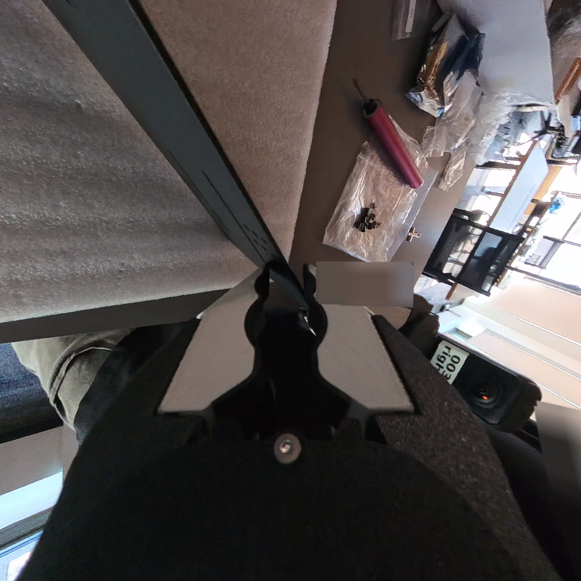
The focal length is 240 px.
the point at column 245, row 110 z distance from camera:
0.194 m
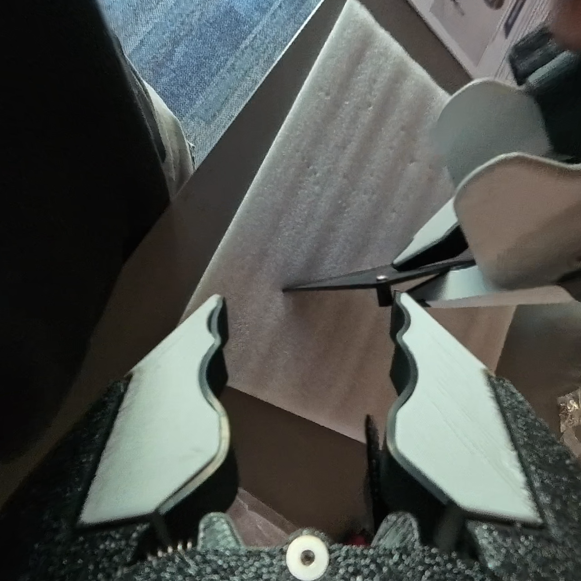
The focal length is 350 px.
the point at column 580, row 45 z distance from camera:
0.092 m
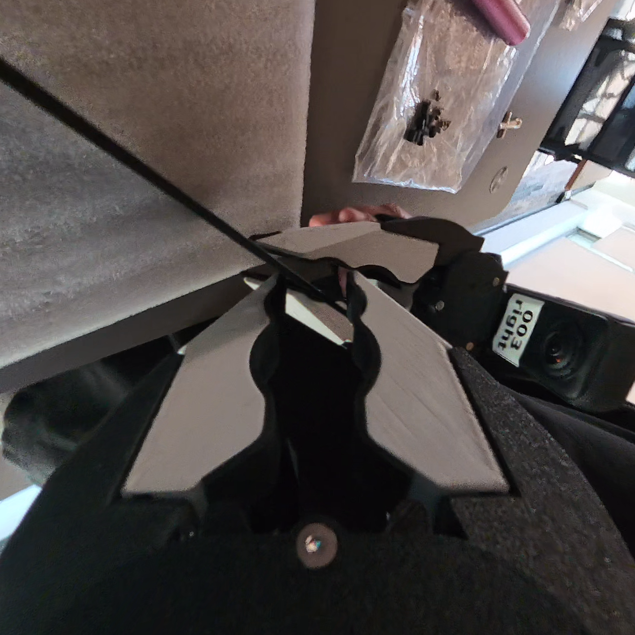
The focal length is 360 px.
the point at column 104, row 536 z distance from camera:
0.057 m
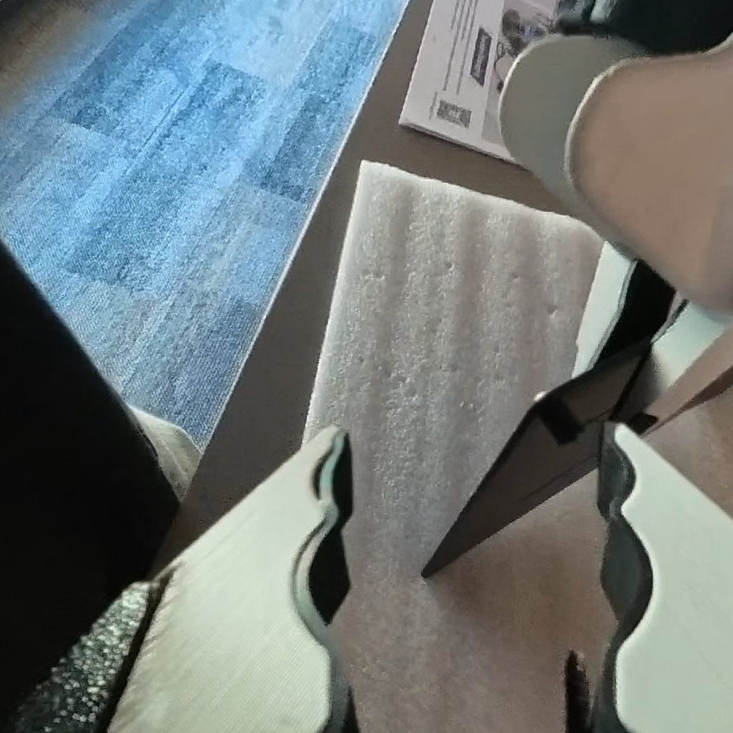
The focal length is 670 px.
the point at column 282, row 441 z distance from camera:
0.276 m
